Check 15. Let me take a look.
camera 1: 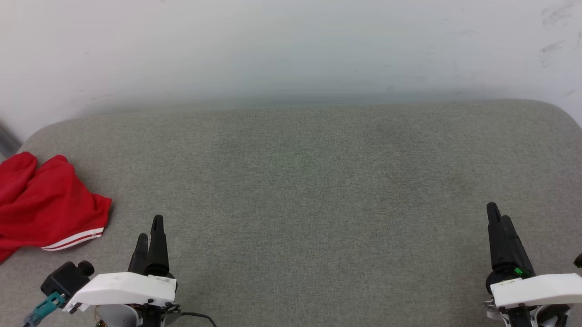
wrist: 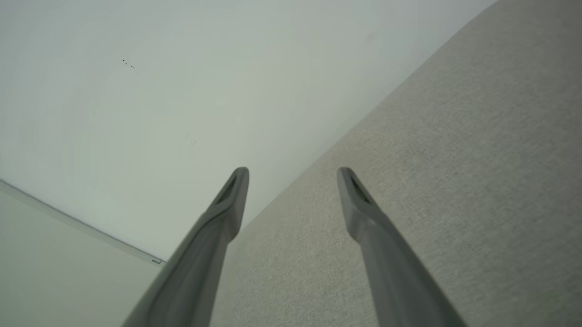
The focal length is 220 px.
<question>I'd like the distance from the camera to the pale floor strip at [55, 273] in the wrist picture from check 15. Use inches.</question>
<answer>29.7 inches.</answer>
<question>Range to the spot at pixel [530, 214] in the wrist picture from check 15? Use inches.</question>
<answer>5.9 inches.</answer>
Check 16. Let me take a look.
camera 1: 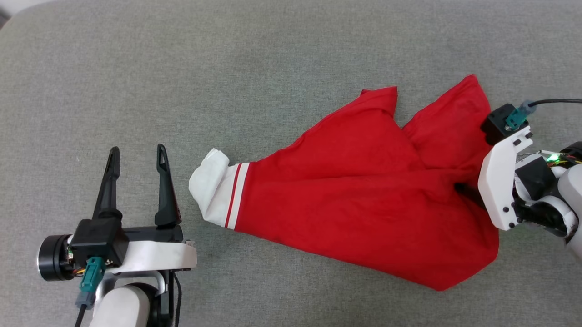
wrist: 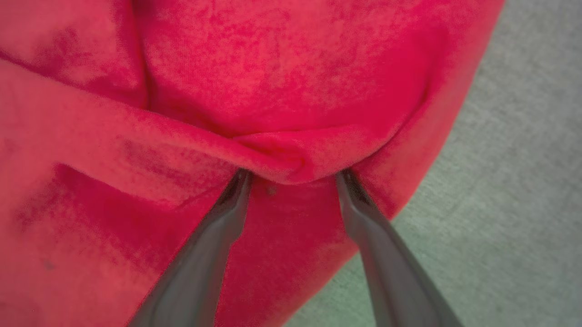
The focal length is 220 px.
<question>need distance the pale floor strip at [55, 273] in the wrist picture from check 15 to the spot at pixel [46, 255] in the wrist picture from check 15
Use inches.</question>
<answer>2.9 inches.</answer>
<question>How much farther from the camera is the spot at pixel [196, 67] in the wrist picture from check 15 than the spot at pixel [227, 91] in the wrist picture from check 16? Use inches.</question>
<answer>19.1 inches.</answer>
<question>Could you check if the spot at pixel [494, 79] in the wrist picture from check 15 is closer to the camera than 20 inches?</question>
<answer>Yes.</answer>
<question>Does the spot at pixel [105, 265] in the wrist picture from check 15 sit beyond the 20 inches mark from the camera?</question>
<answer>Yes.</answer>
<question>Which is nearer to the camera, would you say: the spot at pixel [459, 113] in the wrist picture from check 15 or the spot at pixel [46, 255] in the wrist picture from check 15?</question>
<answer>The spot at pixel [459, 113] in the wrist picture from check 15.</answer>
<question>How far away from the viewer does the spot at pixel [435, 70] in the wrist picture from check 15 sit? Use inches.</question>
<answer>13.6 inches.</answer>
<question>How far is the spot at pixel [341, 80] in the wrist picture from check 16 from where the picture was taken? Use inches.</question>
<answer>3.7 inches.</answer>
